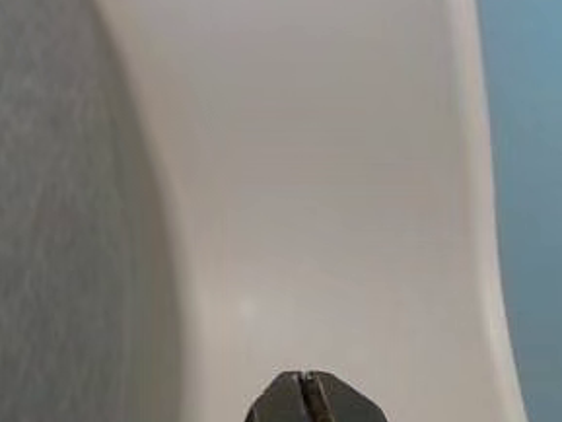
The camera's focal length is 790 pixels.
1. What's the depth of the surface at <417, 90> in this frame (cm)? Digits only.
32.6
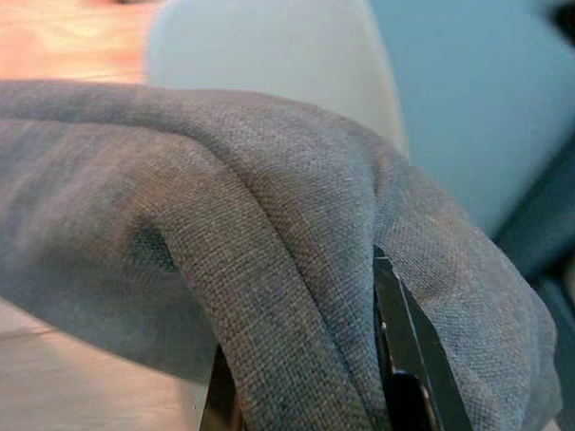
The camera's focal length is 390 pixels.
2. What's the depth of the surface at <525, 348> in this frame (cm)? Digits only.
10.2
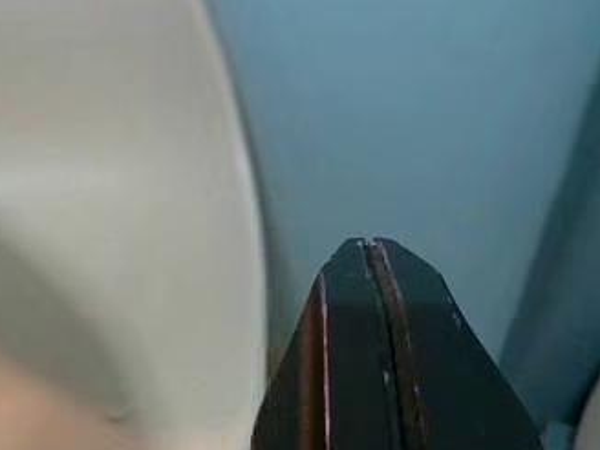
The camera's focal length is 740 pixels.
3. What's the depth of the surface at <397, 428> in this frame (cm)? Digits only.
7.1
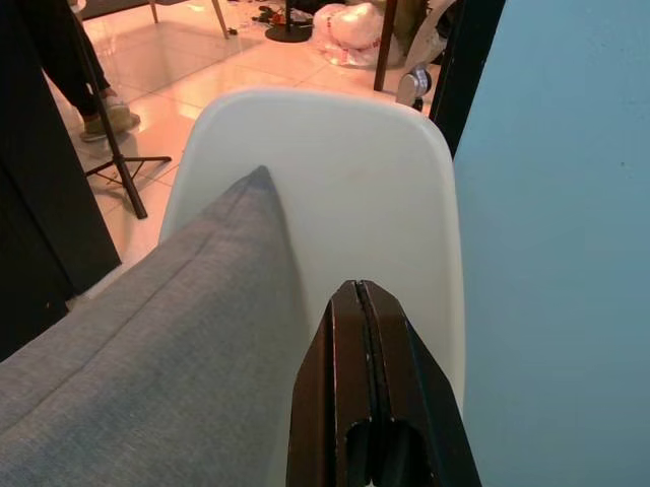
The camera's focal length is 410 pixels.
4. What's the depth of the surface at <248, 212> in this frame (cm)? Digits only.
31.2
